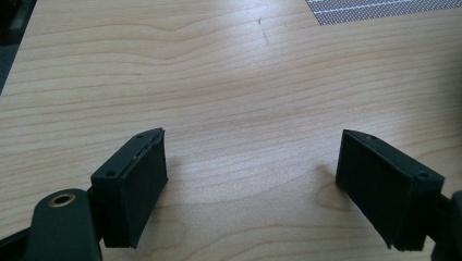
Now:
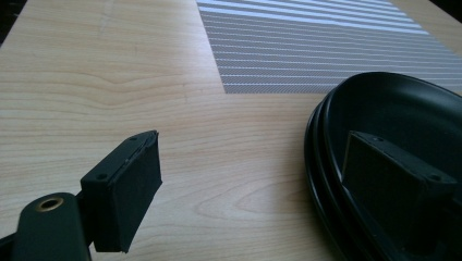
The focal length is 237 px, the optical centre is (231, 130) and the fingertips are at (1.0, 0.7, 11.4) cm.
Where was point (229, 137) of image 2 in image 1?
[341, 86]
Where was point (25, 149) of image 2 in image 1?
[74, 127]
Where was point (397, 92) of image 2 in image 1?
out of view
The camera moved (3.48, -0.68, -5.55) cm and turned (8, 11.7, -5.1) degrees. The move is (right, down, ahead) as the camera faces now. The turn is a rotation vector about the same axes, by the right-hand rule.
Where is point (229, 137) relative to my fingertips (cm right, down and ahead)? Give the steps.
Same point in image 1: (341, 86)
Lens distortion: small
Without the rotation = (341, 86) rotated by (-8, -11.7, 5.1) degrees = (287, 129)
Shift in x = 287 - 229 = 58 px
Pixels from centre = 287 - 231 = 56 px
Depth = (focal length * move right - pixels from centre * move ahead) / shift = (237 * 3.48 - 56 * (-5.55)) / 58 = (824.76 - (-310.8)) / 58 = 1135.56 / 58 = 19.6 cm
Right of the camera = (x - centre x) * depth / focal length = (229 - 231) * 19.6 / 237 = -0.2 cm
Down from the camera = (y - centre y) * depth / focal length = (137 - 130) * 19.6 / 237 = 0.6 cm
Offset = (right, down, depth) - fingertips = (-0.2, 0.6, 19.6) - (1.0, 0.7, 11.4) = (-1.2, -0.1, 8.2) cm
Would the fingertips close on that exact spot? no
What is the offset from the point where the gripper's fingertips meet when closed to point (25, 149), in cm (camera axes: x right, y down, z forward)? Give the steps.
Same point in image 1: (74, 127)
Lens distortion: small
Without the rotation = (74, 127) rotated by (-8, -11.7, 5.1) degrees = (-9, 144)
Shift in x = -9 - 25 = -34 px
Pixels from centre = -9 - 231 = -240 px
Depth = (focal length * move right - pixels from centre * move ahead) / shift = (237 * 3.48 - (-240) * (-5.55)) / (-34) = (824.76 - 1332) / (-34) = -507.24 / (-34) = 14.9 cm
Right of the camera = (x - centre x) * depth / focal length = (25 - 231) * 14.9 / 237 = -13.0 cm
Down from the camera = (y - centre y) * depth / focal length = (149 - 130) * 14.9 / 237 = 1.2 cm
Offset = (right, down, depth) - fingertips = (-13.0, 1.2, 14.9) - (1.0, 0.7, 11.4) = (-14.0, 0.5, 3.5) cm
Would the fingertips close on that exact spot? no
